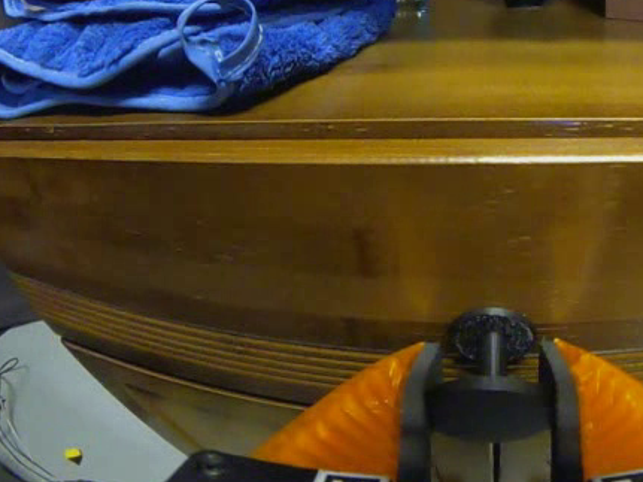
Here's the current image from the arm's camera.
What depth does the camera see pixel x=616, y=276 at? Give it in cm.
Maybe 11.3 centimetres.
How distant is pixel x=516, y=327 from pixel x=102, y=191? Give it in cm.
13.9 centimetres or so.
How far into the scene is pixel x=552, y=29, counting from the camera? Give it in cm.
Roughly 20.5 centimetres.
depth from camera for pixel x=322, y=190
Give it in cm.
12.4 centimetres or so.
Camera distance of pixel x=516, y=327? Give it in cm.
Roughly 13.1 centimetres.
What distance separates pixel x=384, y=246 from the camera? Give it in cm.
The depth is 13.0 centimetres.
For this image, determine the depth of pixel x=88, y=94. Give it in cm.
Approximately 16.3 centimetres.
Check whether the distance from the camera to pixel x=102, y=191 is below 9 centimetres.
No
